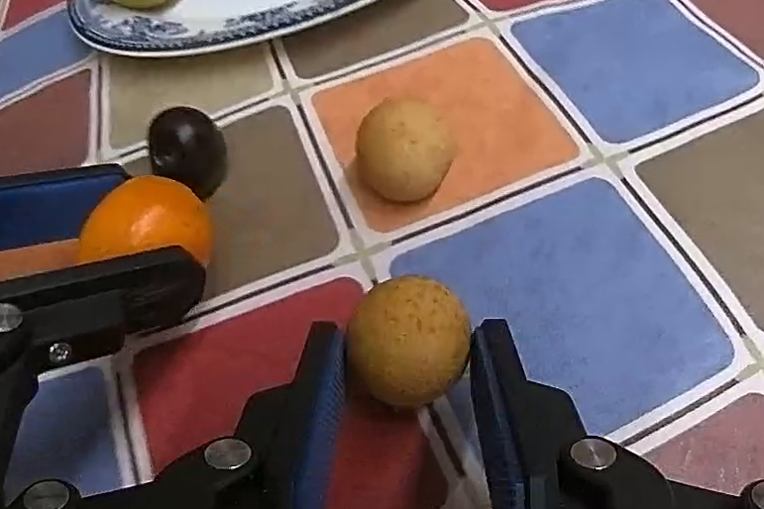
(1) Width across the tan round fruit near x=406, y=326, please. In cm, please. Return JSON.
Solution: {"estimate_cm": 2.4}
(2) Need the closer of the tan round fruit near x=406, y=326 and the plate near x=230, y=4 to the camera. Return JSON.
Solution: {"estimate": "tan round fruit"}
